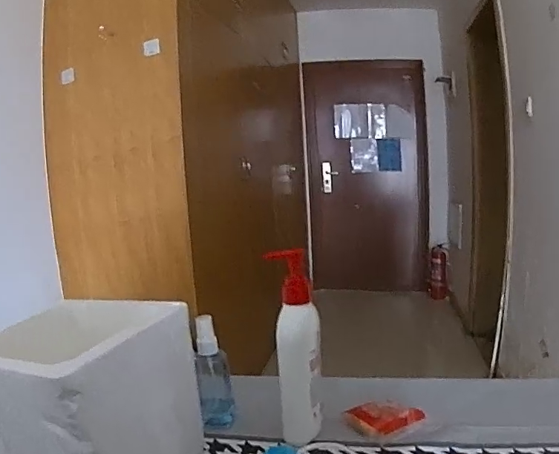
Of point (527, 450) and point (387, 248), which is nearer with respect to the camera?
point (527, 450)

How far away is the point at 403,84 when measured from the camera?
12.109ft

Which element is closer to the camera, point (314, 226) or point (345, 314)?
point (345, 314)

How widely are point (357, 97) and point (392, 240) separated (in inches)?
50.20

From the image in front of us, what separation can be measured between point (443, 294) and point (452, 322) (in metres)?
0.597

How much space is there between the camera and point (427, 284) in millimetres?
3723

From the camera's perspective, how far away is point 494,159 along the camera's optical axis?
8.392ft

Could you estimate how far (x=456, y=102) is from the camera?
311.1 cm

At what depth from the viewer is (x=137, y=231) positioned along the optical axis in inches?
61.72

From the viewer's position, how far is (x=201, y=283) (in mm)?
1609

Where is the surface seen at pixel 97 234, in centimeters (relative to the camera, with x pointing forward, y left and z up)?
(160.5, 67.0, 0.0)

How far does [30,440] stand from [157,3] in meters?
1.544

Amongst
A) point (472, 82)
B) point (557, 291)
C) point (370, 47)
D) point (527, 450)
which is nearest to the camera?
point (527, 450)

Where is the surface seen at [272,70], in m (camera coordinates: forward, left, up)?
(2.840, 0.047, 1.031)

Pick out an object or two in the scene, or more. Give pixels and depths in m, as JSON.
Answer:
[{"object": "orange packet", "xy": [384, 419], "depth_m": 0.434}, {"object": "blue spray bottle", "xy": [211, 385], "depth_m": 0.474}, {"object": "white pump bottle", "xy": [298, 371], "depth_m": 0.420}]

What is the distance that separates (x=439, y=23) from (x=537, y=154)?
2.475 meters

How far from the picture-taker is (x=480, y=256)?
2.659m

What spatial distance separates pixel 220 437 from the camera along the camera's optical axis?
1.483 ft
